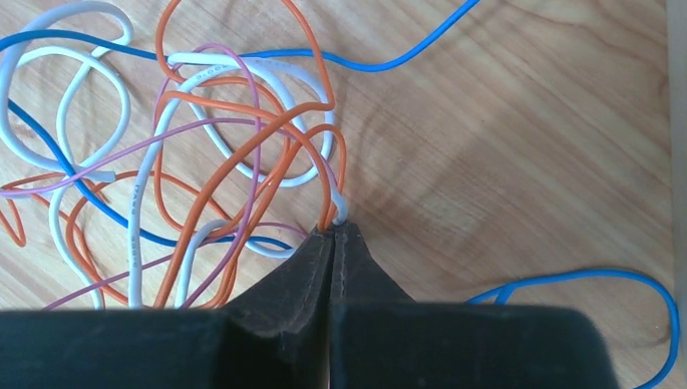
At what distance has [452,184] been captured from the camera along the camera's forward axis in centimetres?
13.4

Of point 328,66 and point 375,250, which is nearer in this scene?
point 328,66

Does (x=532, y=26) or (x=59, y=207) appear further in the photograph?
(x=59, y=207)

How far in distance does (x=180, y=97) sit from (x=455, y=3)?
87mm

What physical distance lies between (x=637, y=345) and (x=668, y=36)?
0.096 meters

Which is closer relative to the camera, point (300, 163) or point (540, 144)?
point (540, 144)

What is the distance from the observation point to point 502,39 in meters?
0.114

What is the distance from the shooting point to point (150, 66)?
0.149 m

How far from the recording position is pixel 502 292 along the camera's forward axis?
0.144 metres

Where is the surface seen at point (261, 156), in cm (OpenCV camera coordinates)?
(-2.8, -1.3, 14.6)

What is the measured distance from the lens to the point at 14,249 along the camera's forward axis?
211 millimetres

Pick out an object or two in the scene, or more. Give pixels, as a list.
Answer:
- blue wire (411,53)
- knot (181,143)

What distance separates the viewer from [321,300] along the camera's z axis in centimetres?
8.7

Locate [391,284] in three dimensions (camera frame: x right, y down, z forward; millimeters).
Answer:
(10, 19, 91)

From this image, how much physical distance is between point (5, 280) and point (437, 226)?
22.2cm

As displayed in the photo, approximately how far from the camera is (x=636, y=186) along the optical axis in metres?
0.119

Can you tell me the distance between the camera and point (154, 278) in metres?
0.190

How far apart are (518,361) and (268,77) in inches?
4.57
